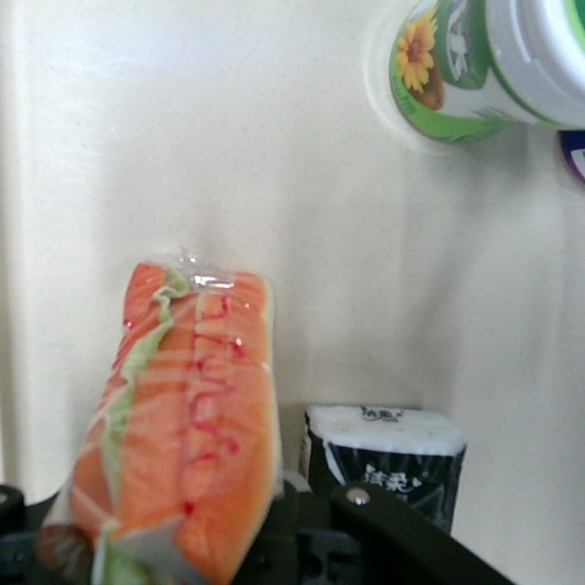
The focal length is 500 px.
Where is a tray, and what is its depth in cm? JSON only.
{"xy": [134, 116], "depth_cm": 17.2}
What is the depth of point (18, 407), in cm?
18.7
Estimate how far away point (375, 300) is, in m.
0.188
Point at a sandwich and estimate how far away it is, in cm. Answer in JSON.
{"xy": [184, 404], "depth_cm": 10.7}
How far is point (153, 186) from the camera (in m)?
0.177
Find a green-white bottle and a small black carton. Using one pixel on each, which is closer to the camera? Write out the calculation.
Green-white bottle: at (485, 51), depth ≈ 11.4 cm
Small black carton: at (387, 463), depth ≈ 16.6 cm
Comparison: 11.4 < 16.6
Closer to the camera: green-white bottle
